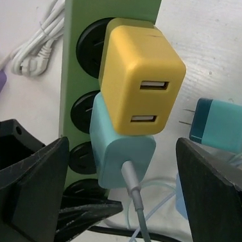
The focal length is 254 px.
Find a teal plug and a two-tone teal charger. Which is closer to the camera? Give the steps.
Teal plug: at (119, 148), depth ≈ 12.4 cm
Two-tone teal charger: at (222, 124), depth ≈ 21.4 cm
Comparison: 12.4 < 21.4
Answer: teal plug
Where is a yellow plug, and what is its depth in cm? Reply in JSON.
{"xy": [138, 81], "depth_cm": 9.8}
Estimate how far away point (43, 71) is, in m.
0.386
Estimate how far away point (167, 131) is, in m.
0.269
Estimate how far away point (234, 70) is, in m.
0.236
